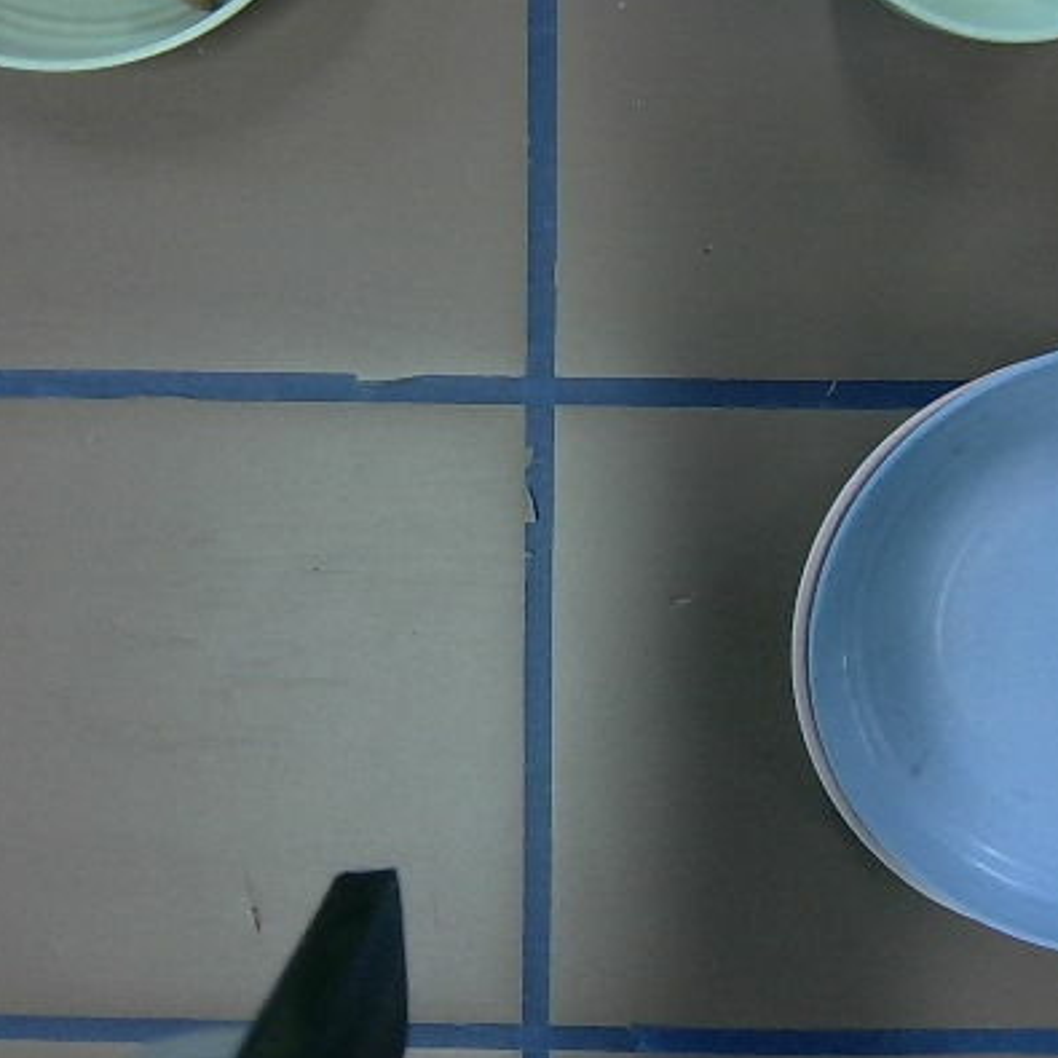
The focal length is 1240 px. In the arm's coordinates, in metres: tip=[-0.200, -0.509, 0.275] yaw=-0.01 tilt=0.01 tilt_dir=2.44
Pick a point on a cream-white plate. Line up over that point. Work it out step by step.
Cream-white plate: at (30, 20)
Where the gripper would land: (719, 529)
Gap right in the picture ≈ -0.230 m
Gap up in the picture ≈ 0.176 m
Picture right, in the arm's axes = (cos(yaw), sin(yaw)) = (cos(-0.01), sin(-0.01)) = (1.000, -0.010)
Picture up, in the arm's axes = (-sin(yaw), cos(yaw)) = (0.010, 1.000)
Move = gap right × picture right + gap up × picture up = -0.230 × (1.000, -0.010) + 0.176 × (0.010, 1.000) = (-0.228, 0.178) m
New position = tip + move = (-0.200, -0.509) + (-0.228, 0.178) = (-0.428, -0.331) m
Distance to move = √((-0.228)² + 0.178²) = 0.289 m
Lined up before moving (within 0.02 m)? 0.289 ≥ 0.02, so no
